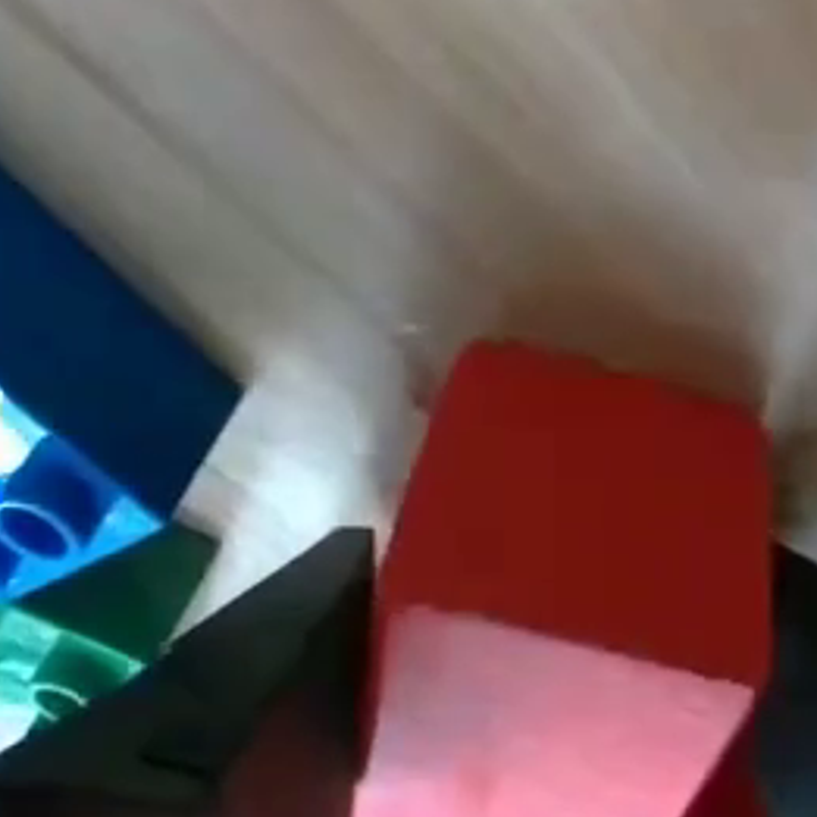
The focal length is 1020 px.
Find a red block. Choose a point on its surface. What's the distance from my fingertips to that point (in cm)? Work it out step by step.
Where the fingertips would meet: at (556, 577), depth ≈ 11.0 cm
Red block: at (574, 643), depth ≈ 7.5 cm
Forward = object depth − fingertip depth = 7.5 − 11.0 = -3.5 cm
Right of the fingertips ≈ -0.2 cm
Down from the fingertips ≈ -0.1 cm
Total distance = √(forward² + right² + down²) = √((-3.5)² + (-0.2)² + (-0.1)²) = 3.5 cm
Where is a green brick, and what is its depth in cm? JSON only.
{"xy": [48, 652], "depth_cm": 11.3}
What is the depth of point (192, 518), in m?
0.119
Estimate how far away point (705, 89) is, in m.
0.072
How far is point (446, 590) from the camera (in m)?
0.076
